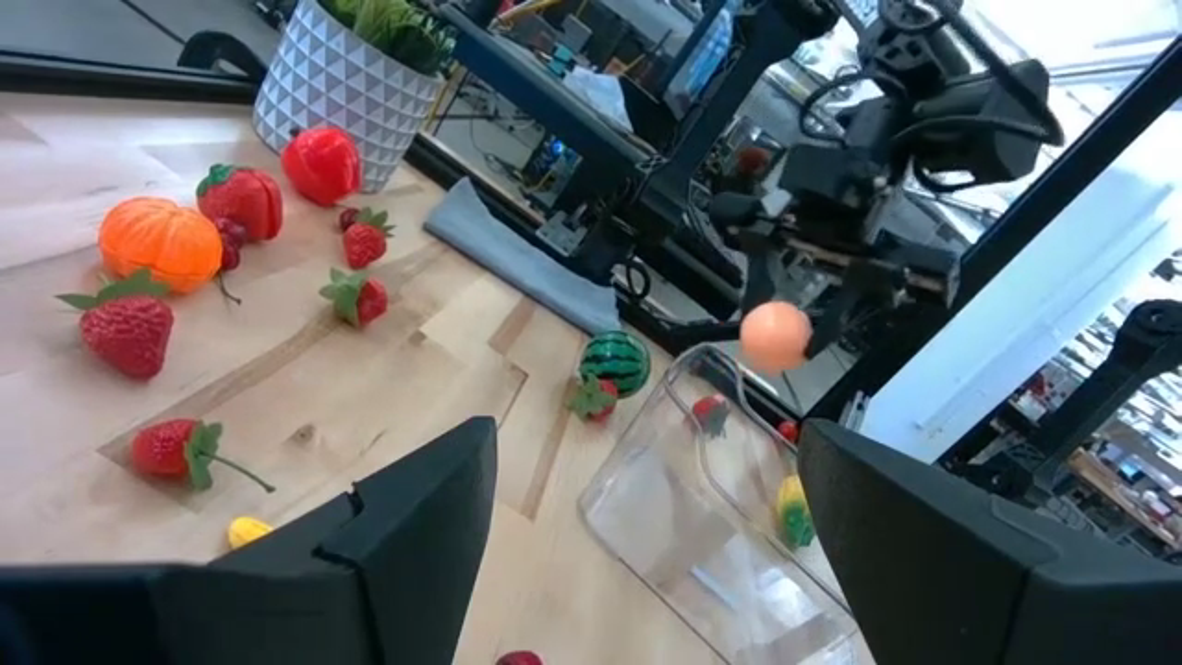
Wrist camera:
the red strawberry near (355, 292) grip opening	3 cm
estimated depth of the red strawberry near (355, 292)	33 cm
